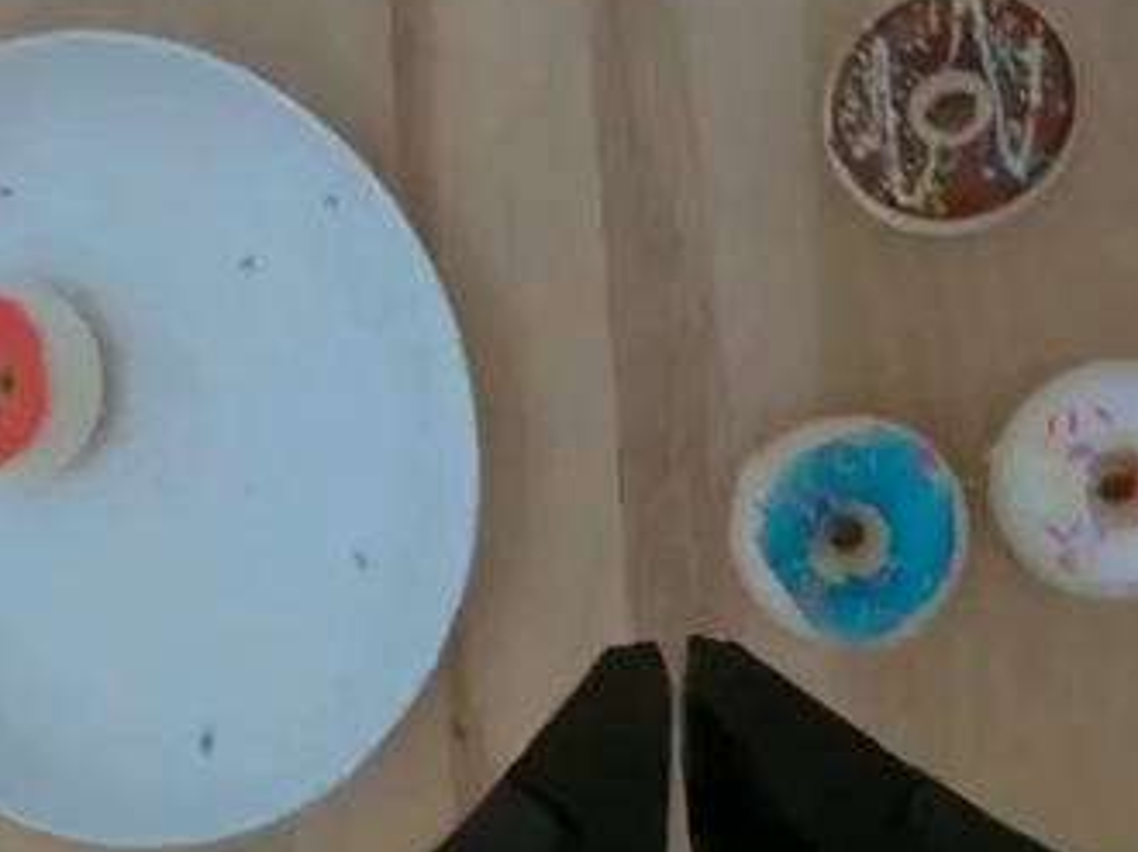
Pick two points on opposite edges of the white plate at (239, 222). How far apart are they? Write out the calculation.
Physical size ≈ 20.0 cm
Edges: (115, 32), (115, 846)
Size in pixels = 846 − 32 = 814 px
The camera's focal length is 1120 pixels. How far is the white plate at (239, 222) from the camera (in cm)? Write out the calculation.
Depth = focal length × physical size / size in pixels = 1120 × 20.0 / 814 = 27.5 cm
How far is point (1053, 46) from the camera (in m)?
0.216
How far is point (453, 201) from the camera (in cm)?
26.3
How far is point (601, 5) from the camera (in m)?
0.250
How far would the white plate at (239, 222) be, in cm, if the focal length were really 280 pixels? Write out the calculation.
Depth = focal length × physical size / size in pixels = 280 × 20.0 / 814 = 6.9 cm
